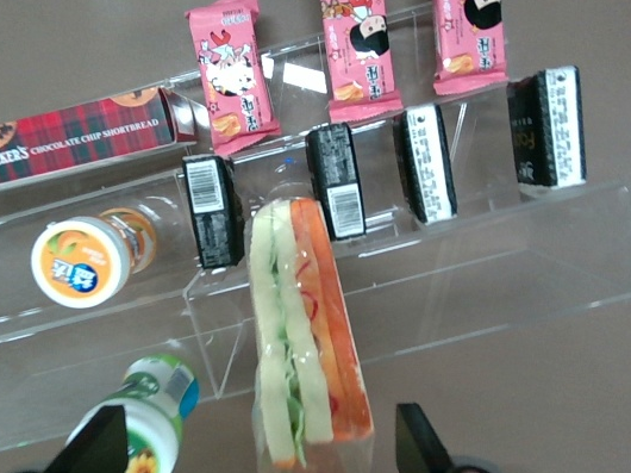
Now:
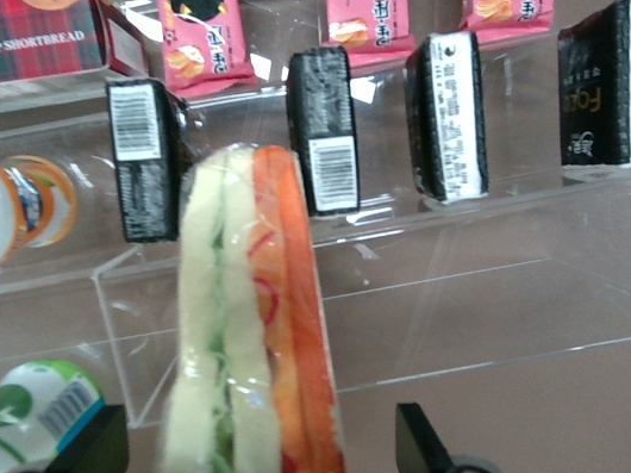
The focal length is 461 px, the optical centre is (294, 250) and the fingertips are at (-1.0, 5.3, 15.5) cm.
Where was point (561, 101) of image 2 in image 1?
[512, 137]
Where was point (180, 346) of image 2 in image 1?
[257, 336]
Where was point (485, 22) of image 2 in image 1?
[453, 74]
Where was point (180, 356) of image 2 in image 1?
[259, 343]
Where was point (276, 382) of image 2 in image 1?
[321, 354]
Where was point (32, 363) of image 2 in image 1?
[148, 357]
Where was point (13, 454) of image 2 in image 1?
[162, 413]
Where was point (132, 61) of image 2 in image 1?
[188, 129]
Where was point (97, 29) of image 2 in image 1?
[166, 116]
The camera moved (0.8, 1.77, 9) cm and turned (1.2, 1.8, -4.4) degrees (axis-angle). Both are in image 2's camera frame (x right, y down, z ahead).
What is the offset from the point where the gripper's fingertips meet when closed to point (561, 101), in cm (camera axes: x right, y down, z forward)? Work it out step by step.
Same point in image 1: (512, 137)
Lens distortion: small
Corrected for the turn = (512, 137) rotated by (-1.2, -1.8, 4.4) degrees = (501, 165)
Disparity in y = 165 − 101 = 64 px
Pixels from centre = 165 − 250 = -85 px
Depth = (focal length × move down − pixels from centre × move ahead) / disparity = (461 × 1.77 − (-85) × 9) / 64 = (815.97 − (-765)) / 64 = 1580.97 / 64 = 24.7 cm
Right of the camera ≈ 14.5 cm
Down from the camera ≈ -8.1 cm
From the fingertips = (right, down, depth) − fingertips = (14.5, -8.1, 24.7) − (-1.0, 5.3, 15.5) = (15.5, -13.4, 9.2) cm
If I closed now, would that point be between the fingertips? no
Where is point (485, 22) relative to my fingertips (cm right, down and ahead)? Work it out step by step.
Same point in image 1: (453, 74)
Lens distortion: small
Corrected for the turn = (453, 74) rotated by (-1.2, -1.8, 4.4) degrees = (448, 99)
Disparity in y = 99 − 22 = 77 px
Pixels from centre = 99 − 250 = -151 px
Depth = (focal length × move down − pixels from centre × move ahead) / disparity = (461 × 1.77 − (-151) × 9) / 77 = (815.97 − (-1359)) / 77 = 2174.97 / 77 = 28.2 cm
Right of the camera ≈ 11.9 cm
Down from the camera ≈ -14.1 cm
From the fingertips = (right, down, depth) − fingertips = (11.9, -14.1, 28.2) − (-1.0, 5.3, 15.5) = (12.9, -19.4, 12.7) cm
If I closed now, would that point be between the fingertips? no
